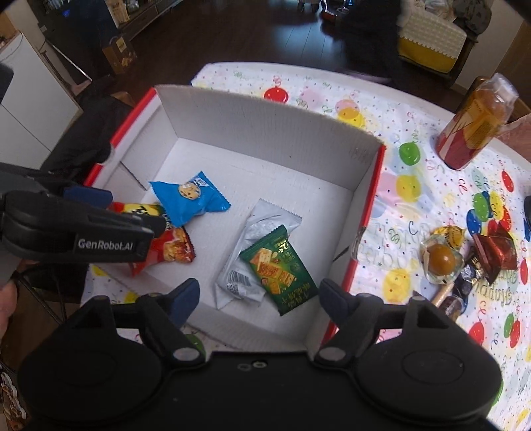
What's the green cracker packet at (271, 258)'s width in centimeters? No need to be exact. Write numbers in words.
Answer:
Five centimetres.
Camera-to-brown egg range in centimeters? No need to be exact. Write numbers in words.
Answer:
Twenty-five centimetres.
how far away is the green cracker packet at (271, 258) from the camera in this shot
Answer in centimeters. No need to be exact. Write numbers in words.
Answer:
Twenty-five centimetres.
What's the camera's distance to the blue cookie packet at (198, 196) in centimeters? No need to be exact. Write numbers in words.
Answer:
Twenty-seven centimetres.
